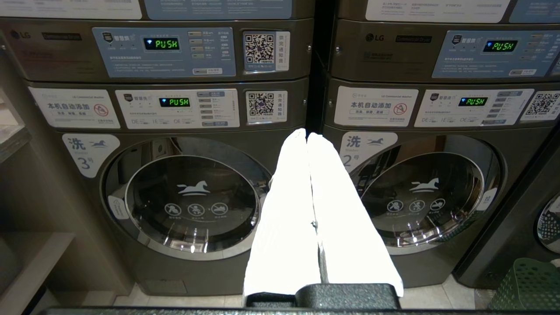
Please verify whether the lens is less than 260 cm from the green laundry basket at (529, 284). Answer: Yes.
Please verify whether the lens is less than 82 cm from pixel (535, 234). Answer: No.
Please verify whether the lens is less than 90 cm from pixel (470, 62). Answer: Yes.
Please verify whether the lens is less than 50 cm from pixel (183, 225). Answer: No.
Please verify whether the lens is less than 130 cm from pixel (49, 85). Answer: Yes.
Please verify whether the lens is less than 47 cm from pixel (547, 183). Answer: No.
